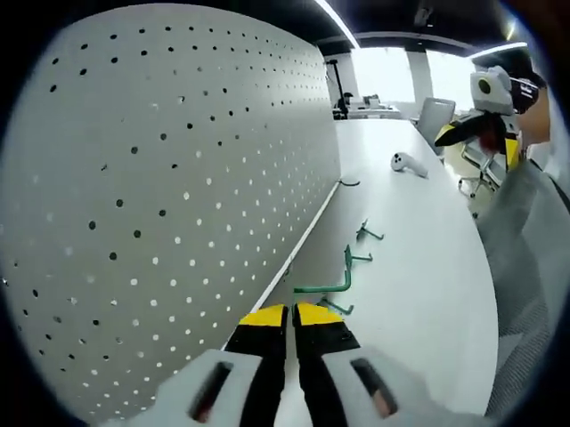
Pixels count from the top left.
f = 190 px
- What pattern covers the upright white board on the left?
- Rows of small round holes
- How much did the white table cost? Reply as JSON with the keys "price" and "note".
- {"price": null, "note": "The price can't be told from the photo."}
- The small black hook located at (350, 184) vs the white table located at (409, 294), which is nearer the lens?
- The white table
- Under 1000 mm from the camera, the white controller located at (408, 163)? Reply YES or NO.
- YES
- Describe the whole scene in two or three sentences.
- A gripper with yellow-tipped fingers reaches over a white table with several green hooks and a white handheld device lying on it. A tall white perforated board stands along the left side. Behind are bright windows and office furniture, and another yellow-tipped gripper is visible on the right.
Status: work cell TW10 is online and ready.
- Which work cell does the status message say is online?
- TW10
